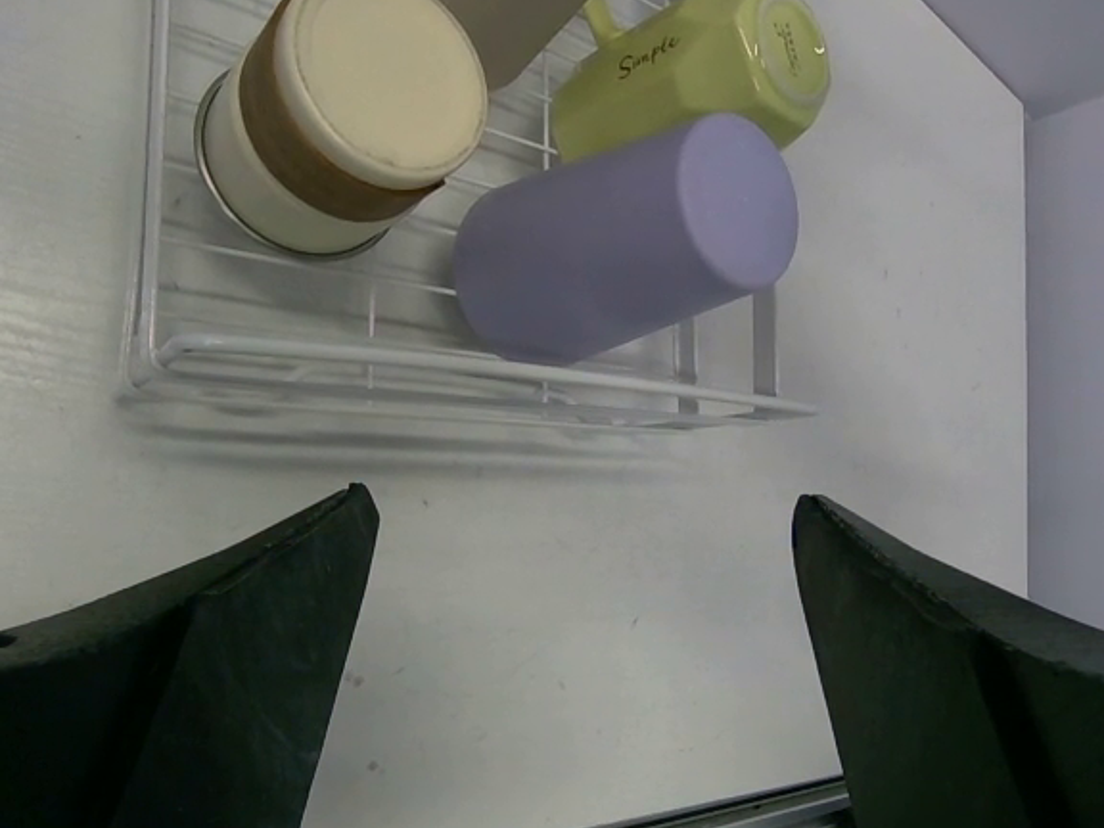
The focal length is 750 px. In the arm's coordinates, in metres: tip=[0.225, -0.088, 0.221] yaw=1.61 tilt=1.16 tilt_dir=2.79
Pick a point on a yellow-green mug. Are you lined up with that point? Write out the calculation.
Yellow-green mug: at (700, 68)
Going straight down, the gripper lands at: (263, 506)
Error right in the image ≈ 0.111 m
Error up in the image ≈ 0.174 m
Image right, in the arm's axes = (cos(yaw), sin(yaw)) = (cos(1.61), sin(1.61)) = (-0.039, 0.999)
Image up, in the arm's axes = (-sin(yaw), cos(yaw)) = (-0.999, -0.039)
Move = error right × image right + error up × image up = 0.111 × (-0.039, 0.999) + 0.174 × (-0.999, -0.039) = (-0.178, 0.104) m
Target = tip + move = (0.225, -0.088) + (-0.178, 0.104) = (0.047, 0.016) m
Length of the move = √((-0.178)² + 0.104²) = 0.206 m
Lined up (within 0.02 m)? 0.206 ≥ 0.02, so no
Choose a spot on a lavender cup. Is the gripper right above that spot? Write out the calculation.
Lavender cup: at (633, 240)
Going straight down, the gripper lands at: (263, 506)
Error right in the image ≈ 0.069 m
Error up in the image ≈ 0.089 m
Image right, in the arm's axes = (cos(yaw), sin(yaw)) = (cos(1.61), sin(1.61)) = (-0.039, 0.999)
Image up, in the arm's axes = (-sin(yaw), cos(yaw)) = (-0.999, -0.039)
Move = error right × image right + error up × image up = 0.069 × (-0.039, 0.999) + 0.089 × (-0.999, -0.039) = (-0.092, 0.065) m
Target = tip + move = (0.225, -0.088) + (-0.092, 0.065) = (0.133, -0.023) m
Length of the move = √((-0.092)² + 0.065²) = 0.113 m
Lined up (within 0.02 m)? 0.113 ≥ 0.02, so no
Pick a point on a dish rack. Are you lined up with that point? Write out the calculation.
Dish rack: at (462, 363)
Going straight down, the gripper lands at: (263, 506)
Error right in the image ≈ 0.013 m
Error up in the image ≈ 0.042 m
Image right, in the arm's axes = (cos(yaw), sin(yaw)) = (cos(1.61), sin(1.61)) = (-0.039, 0.999)
Image up, in the arm's axes = (-sin(yaw), cos(yaw)) = (-0.999, -0.039)
Move = error right × image right + error up × image up = 0.013 × (-0.039, 0.999) + 0.042 × (-0.999, -0.039) = (-0.042, 0.011) m
Target = tip + move = (0.225, -0.088) + (-0.042, 0.011) = (0.183, -0.077) m
Length of the move = √((-0.042)² + 0.011²) = 0.043 m
Lined up (within 0.02 m)? 0.043 ≥ 0.02, so no
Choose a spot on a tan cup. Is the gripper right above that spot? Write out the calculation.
Tan cup: at (367, 87)
Going straight down, the gripper lands at: (263, 506)
Error right in the image ≈ -0.017 m, after correcting for the viewing angle (in raw pixels, the point is right of the landing spot)
Error up in the image ≈ 0.120 m
Image right, in the arm's axes = (cos(yaw), sin(yaw)) = (cos(1.61), sin(1.61)) = (-0.039, 0.999)
Image up, in the arm's axes = (-sin(yaw), cos(yaw)) = (-0.999, -0.039)
Move = error right × image right + error up × image up = -0.017 × (-0.039, 0.999) + 0.120 × (-0.999, -0.039) = (-0.119, -0.022) m
Target = tip + move = (0.225, -0.088) + (-0.119, -0.022) = (0.106, -0.110) m
Length of the move = √((-0.119)² + (-0.022)²) = 0.121 m
Lined up (within 0.02 m)? 0.121 ≥ 0.02, so no
